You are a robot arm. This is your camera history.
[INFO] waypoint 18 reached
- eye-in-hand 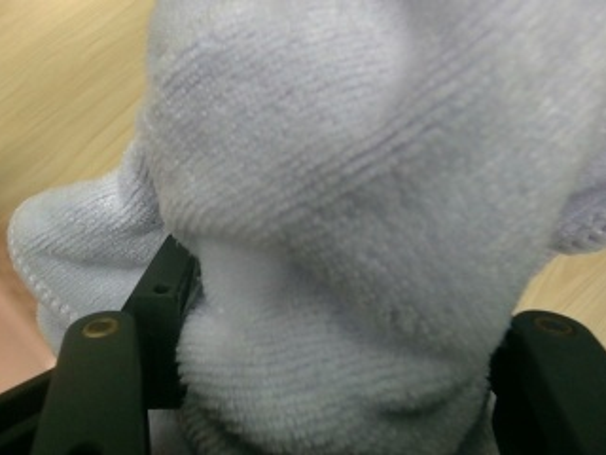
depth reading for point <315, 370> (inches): 2.6
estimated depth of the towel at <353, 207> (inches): 2.3
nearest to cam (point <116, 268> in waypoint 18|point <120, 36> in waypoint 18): point <116, 268> in waypoint 18
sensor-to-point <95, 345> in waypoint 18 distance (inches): 2.4
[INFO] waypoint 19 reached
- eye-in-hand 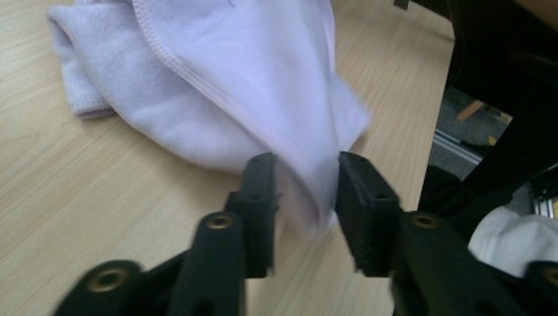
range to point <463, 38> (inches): 14.8
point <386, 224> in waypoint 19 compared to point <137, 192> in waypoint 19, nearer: point <386, 224> in waypoint 19
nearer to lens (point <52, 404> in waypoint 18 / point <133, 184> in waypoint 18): point <52, 404> in waypoint 18
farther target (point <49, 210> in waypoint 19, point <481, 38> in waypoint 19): point <481, 38> in waypoint 19
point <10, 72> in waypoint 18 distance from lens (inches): 10.6
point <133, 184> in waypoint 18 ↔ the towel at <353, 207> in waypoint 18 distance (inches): 2.1
